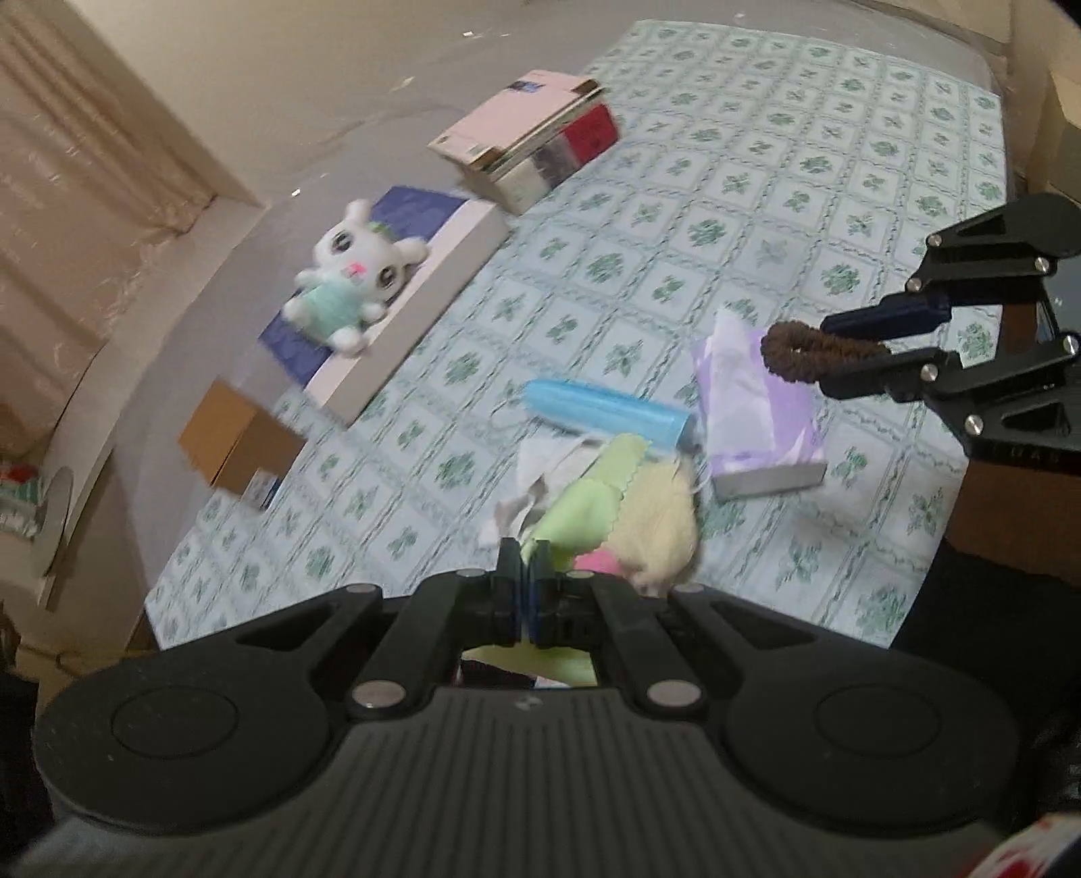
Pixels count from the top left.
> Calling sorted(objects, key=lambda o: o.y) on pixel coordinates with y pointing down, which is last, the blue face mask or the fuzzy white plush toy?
the blue face mask
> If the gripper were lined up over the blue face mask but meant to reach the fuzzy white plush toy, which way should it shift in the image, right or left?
left
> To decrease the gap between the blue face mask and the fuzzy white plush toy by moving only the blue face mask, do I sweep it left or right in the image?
left
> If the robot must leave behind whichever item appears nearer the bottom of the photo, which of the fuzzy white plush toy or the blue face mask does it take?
the fuzzy white plush toy
